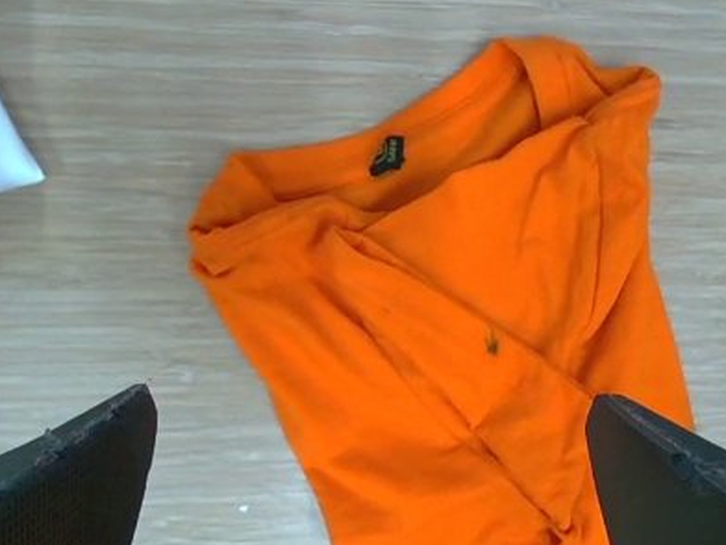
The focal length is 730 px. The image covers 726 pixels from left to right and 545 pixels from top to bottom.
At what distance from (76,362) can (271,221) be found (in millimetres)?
117

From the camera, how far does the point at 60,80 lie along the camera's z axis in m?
0.344

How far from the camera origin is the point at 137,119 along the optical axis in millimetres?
347

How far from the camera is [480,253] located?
356 mm

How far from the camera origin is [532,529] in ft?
1.186

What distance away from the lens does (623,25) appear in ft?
1.195

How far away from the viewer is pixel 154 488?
0.353 metres

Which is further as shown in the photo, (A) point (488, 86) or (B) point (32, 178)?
(A) point (488, 86)

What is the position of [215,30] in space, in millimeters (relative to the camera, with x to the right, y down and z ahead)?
(-68, -112, 349)

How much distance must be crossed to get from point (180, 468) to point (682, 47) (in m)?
0.327

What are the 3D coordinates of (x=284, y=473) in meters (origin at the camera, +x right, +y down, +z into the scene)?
(-0.039, 0.100, 0.357)

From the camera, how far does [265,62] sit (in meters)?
0.351

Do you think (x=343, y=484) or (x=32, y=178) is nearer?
(x=32, y=178)

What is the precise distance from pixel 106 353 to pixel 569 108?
0.822ft

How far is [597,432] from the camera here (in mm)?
143

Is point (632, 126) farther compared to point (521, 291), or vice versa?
point (521, 291)

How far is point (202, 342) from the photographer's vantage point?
35.2 cm

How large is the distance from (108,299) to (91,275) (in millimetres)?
14

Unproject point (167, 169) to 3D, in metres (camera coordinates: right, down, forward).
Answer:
(-0.091, -0.048, 0.349)

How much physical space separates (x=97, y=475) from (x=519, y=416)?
27.1 centimetres

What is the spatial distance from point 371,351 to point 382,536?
9.5cm
